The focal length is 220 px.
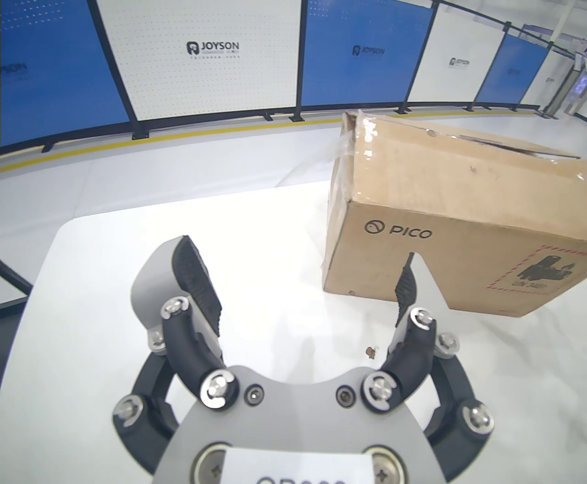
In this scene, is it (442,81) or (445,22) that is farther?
(442,81)

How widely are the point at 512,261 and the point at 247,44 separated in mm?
2272

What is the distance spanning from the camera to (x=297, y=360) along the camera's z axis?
0.254m

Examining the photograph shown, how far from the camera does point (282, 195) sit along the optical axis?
17.66 inches

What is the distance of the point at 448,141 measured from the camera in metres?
0.231

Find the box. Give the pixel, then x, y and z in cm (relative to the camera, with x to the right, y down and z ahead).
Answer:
(452, 184), at (14.5, -5.6, 20.2)

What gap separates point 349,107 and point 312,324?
2722 millimetres

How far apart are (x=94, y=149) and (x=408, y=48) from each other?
3.134 meters

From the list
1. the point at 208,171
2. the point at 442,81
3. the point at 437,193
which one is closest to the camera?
the point at 437,193

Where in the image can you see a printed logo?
(397, 229)

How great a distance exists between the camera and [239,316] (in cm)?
28.3

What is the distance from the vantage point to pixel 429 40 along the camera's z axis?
2.157 meters

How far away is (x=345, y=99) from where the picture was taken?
232.7 centimetres

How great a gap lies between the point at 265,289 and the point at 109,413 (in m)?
0.211

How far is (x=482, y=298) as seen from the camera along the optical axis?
27.2cm

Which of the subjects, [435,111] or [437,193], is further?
[435,111]

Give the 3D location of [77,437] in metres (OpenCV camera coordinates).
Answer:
(-0.217, 0.191, 0.188)

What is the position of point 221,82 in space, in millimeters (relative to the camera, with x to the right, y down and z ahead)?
(-657, -1362, 1793)

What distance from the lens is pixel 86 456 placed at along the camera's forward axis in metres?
0.179
